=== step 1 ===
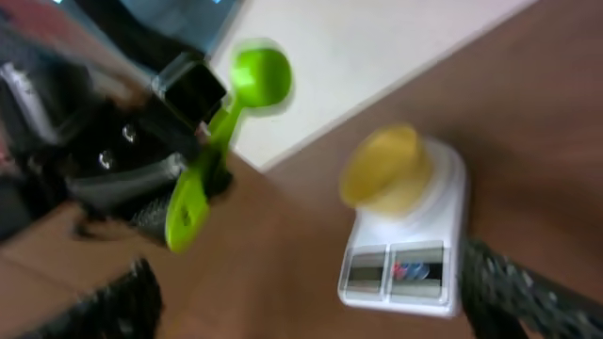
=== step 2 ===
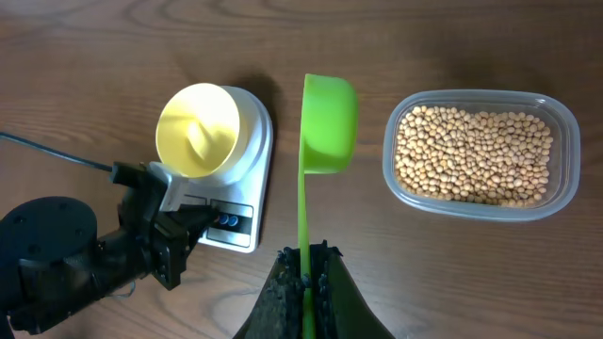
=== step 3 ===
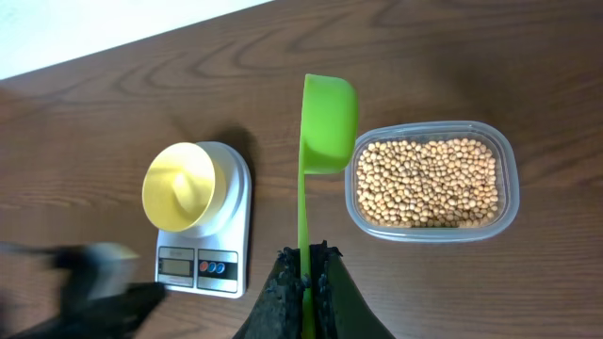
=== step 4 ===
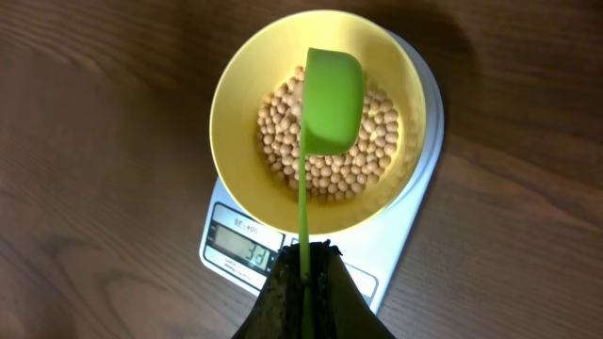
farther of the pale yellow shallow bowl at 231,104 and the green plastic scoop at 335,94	the pale yellow shallow bowl
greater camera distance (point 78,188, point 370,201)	point 78,188
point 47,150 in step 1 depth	179 millimetres
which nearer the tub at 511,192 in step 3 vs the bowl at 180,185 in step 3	the tub
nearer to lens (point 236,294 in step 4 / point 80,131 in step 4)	point 236,294 in step 4
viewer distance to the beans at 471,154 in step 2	303 millimetres
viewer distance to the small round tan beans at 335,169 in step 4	193 millimetres
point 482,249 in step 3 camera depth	334 millimetres
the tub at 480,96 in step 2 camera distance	290 millimetres
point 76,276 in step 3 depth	291 millimetres
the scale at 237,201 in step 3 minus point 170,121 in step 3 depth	-128 millimetres
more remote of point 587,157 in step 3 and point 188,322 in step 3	point 188,322 in step 3
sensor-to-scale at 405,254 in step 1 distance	333 millimetres
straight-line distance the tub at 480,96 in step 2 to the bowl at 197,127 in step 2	335 millimetres
